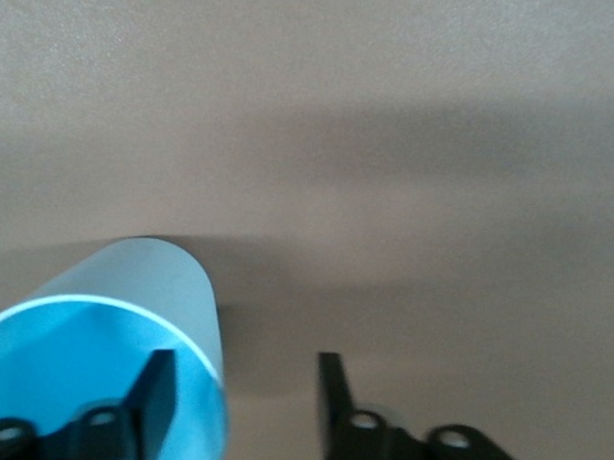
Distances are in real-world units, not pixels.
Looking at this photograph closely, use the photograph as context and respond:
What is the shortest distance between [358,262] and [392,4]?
106mm

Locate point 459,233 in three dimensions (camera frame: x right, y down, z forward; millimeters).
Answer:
(66, 1, 220)

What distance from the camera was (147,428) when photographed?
12.8cm

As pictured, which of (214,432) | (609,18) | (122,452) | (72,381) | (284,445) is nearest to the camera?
(122,452)

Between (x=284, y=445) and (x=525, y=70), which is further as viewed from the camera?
(x=284, y=445)

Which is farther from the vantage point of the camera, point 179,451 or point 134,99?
point 134,99

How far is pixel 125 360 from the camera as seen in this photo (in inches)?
8.22

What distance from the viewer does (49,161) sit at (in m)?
0.193

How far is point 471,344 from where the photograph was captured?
236 millimetres

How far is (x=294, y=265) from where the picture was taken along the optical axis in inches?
8.50

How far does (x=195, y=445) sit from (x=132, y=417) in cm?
4.5

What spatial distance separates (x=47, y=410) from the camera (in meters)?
0.163

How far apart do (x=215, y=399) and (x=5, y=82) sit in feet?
0.474

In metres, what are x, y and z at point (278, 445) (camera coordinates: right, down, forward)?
(-0.014, 0.104, 0.242)

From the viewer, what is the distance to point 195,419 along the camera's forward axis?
0.549 ft

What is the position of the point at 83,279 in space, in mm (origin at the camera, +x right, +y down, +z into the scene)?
(-66, 15, 144)

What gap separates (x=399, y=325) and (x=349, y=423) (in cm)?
11.6

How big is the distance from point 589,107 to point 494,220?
0.195ft

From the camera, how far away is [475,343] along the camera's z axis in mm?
236

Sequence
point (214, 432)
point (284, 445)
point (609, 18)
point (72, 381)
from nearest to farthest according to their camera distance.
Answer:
point (214, 432) → point (72, 381) → point (609, 18) → point (284, 445)

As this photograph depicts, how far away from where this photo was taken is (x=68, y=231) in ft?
0.662

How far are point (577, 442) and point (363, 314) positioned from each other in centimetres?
13.3

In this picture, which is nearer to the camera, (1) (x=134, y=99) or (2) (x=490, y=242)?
(1) (x=134, y=99)
